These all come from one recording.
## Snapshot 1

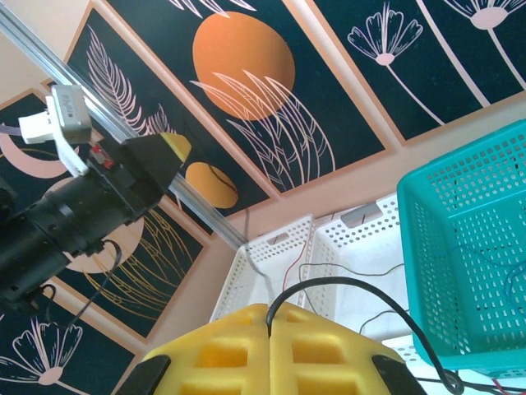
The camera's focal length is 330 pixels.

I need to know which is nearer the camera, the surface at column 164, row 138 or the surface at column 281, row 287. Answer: The surface at column 164, row 138.
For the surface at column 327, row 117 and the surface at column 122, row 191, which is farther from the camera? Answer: The surface at column 327, row 117.
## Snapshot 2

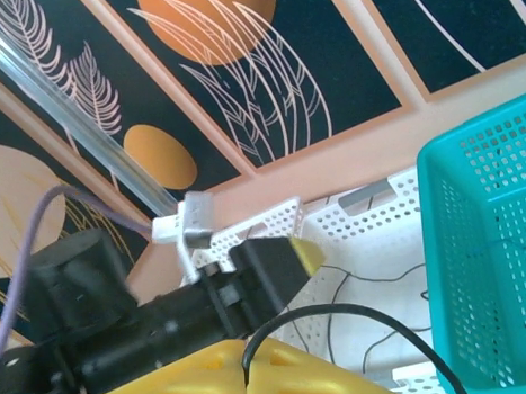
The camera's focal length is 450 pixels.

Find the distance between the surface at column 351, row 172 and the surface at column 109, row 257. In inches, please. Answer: 22.3 inches.
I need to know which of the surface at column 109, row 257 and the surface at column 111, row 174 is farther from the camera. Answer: The surface at column 111, row 174.
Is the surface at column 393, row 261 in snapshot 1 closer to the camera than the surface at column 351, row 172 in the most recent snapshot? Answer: Yes.
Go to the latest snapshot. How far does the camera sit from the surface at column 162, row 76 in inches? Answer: 30.7 inches.
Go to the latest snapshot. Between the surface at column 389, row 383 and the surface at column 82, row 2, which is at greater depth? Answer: The surface at column 82, row 2.
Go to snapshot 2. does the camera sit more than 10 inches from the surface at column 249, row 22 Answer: Yes.
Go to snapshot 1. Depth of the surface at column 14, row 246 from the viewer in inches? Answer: 9.3 inches.
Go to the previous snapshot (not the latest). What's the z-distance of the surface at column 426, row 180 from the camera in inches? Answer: 22.0 inches.
